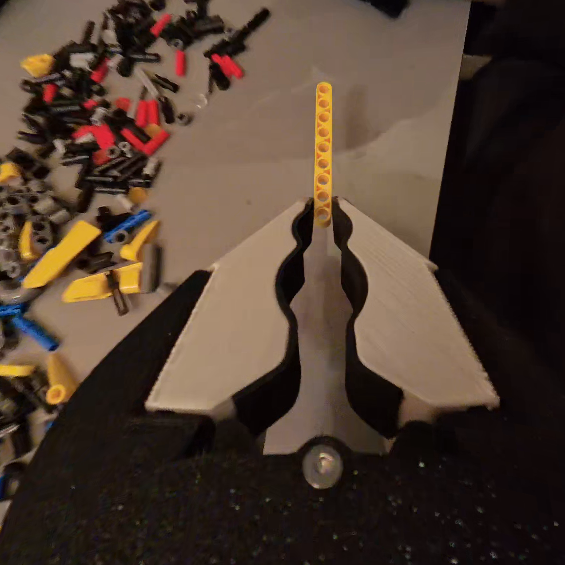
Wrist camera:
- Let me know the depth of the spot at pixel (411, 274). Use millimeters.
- Roughly 92 mm from the viewpoint.
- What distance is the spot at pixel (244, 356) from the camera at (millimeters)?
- 76 mm from the camera.
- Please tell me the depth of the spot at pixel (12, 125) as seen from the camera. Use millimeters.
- About 216 mm from the camera.
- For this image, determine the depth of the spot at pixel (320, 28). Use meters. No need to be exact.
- I'd say 0.20 m.
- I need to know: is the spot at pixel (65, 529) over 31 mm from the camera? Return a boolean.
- True
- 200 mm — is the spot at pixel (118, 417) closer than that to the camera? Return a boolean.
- True
